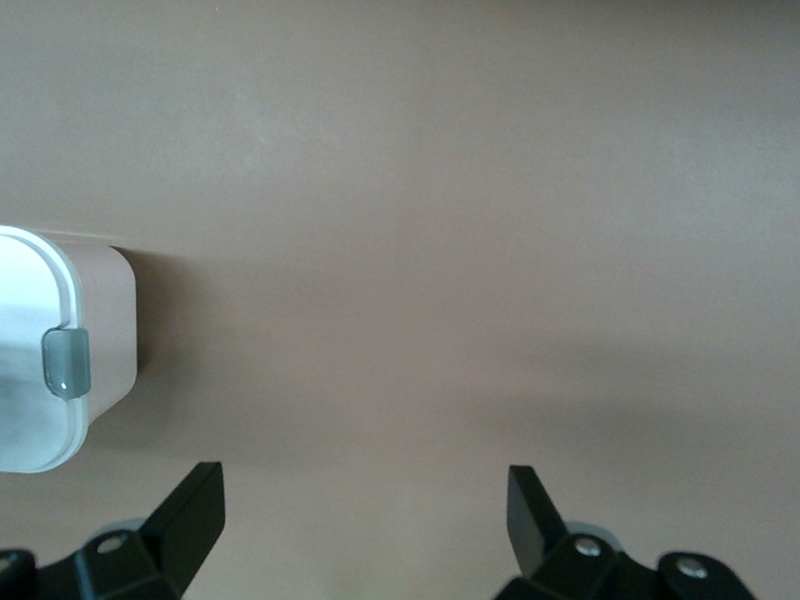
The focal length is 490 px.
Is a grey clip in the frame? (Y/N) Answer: Y
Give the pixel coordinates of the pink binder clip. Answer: I can't tell, because I don't see any pink binder clip.
